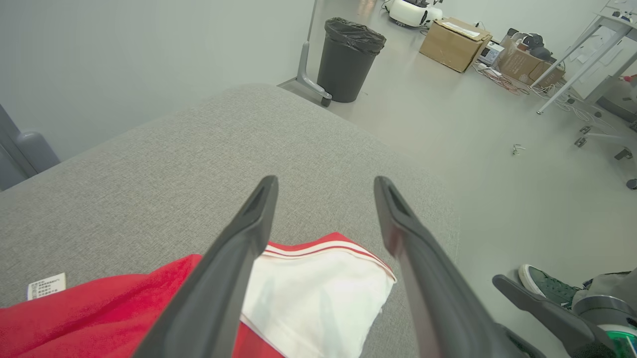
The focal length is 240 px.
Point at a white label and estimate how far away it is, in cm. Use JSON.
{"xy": [52, 285], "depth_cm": 19.1}
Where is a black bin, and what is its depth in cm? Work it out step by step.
Position in the image: (355, 44)
Endpoints: (323, 49), (367, 72)
Apparent span = √((367 − 323)² + (72 − 49)²) = 50 px
Physical span ≈ 23.4 cm
Depth = focal length × physical span ÷ apparent span = 240 × 23.4 ÷ 50 = 112.3 cm
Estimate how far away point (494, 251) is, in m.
0.875
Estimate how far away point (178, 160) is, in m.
0.318
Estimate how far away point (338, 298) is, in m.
0.211
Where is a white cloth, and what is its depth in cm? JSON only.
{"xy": [321, 282], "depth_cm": 21.4}
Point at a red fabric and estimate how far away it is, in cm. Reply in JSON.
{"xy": [91, 321], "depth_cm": 17.1}
